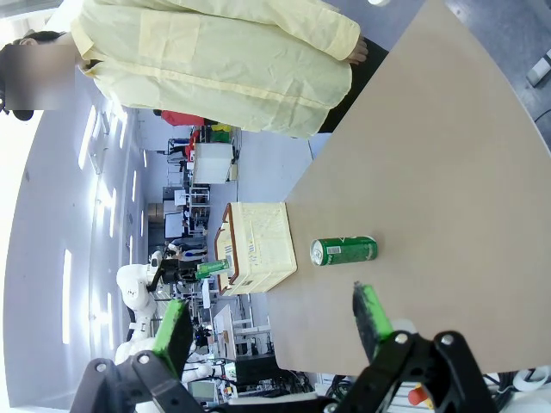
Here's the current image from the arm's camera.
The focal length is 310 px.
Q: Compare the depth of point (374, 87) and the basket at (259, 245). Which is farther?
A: The basket at (259, 245).
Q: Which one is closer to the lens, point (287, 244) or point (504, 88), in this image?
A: Point (504, 88).
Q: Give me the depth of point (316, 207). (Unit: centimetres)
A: 86.6 centimetres.
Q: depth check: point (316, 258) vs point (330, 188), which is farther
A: Point (330, 188).
